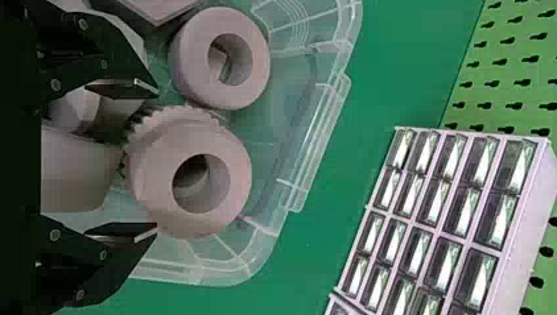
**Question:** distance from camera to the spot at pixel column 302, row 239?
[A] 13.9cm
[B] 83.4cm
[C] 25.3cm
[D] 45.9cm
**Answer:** D

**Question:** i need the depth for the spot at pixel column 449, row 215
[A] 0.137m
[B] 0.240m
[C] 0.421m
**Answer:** C

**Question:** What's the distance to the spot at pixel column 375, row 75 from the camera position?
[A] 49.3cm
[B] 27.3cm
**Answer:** A

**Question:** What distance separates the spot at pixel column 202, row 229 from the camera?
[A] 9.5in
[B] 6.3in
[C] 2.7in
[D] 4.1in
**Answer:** A

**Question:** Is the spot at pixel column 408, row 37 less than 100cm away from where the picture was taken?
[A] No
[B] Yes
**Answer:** B

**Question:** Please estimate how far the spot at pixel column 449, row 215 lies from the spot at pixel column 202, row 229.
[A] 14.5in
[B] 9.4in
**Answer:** A

